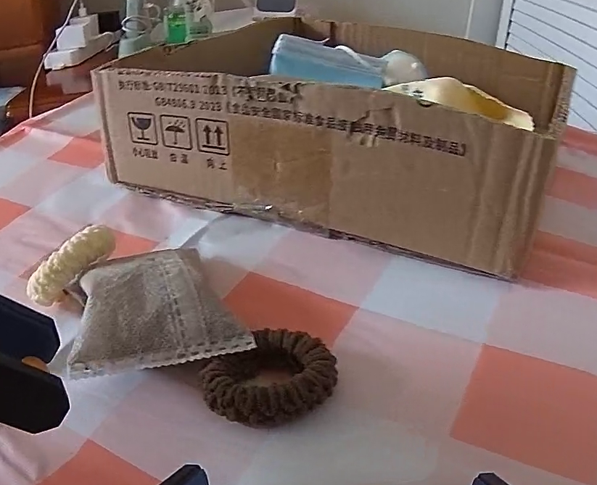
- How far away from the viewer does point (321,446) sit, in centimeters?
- 16.9 centimeters.
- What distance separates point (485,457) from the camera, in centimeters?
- 16.2 centimeters.
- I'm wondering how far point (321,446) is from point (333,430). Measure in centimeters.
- 0.8 centimeters.
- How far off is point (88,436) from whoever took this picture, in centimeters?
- 17.1 centimeters.
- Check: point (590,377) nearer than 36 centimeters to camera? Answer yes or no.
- Yes.
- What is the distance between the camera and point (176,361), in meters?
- 0.182 meters.
